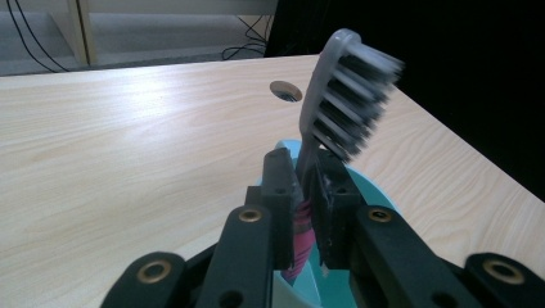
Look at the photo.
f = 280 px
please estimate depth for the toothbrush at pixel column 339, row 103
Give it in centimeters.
8.0 centimeters

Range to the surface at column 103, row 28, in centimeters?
152.0 centimeters

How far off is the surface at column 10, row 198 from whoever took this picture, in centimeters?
19.4 centimeters

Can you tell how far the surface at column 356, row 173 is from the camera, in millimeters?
167 millimeters

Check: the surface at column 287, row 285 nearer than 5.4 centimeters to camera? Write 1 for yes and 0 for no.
0

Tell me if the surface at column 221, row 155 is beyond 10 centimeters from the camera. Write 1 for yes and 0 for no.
1

